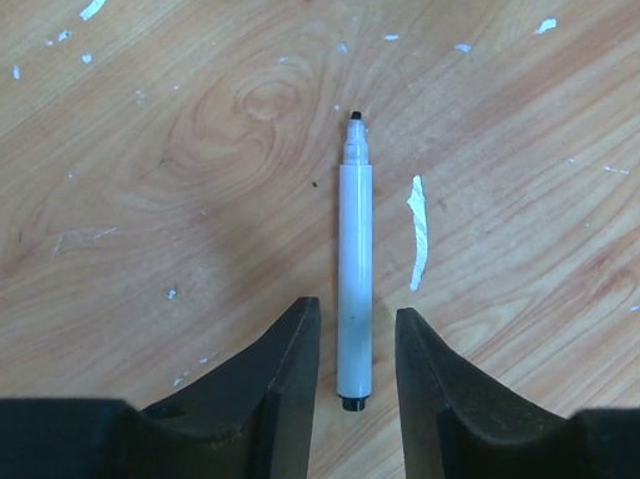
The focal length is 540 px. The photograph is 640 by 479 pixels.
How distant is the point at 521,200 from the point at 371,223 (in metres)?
0.048

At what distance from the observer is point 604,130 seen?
159 millimetres

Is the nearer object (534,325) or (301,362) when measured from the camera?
(301,362)

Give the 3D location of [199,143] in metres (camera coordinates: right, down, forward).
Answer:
(-0.033, -0.026, 0.151)

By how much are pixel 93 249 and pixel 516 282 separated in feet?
0.406

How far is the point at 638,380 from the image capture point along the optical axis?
0.170m

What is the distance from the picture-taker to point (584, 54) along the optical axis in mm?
156

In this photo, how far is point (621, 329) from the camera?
168mm

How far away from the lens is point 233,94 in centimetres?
15.0

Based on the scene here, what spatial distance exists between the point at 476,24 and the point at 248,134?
72mm

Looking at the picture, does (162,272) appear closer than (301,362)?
No

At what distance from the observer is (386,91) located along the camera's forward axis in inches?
6.04

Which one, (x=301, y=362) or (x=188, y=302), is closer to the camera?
(x=301, y=362)

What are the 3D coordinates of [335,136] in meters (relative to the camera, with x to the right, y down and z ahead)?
(0.004, -0.029, 0.154)

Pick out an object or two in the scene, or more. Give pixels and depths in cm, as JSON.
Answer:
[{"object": "white pen", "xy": [356, 245], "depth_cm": 15.1}]

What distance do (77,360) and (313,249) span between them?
0.074 metres

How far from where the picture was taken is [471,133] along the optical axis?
0.156 m

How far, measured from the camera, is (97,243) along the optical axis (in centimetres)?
15.3
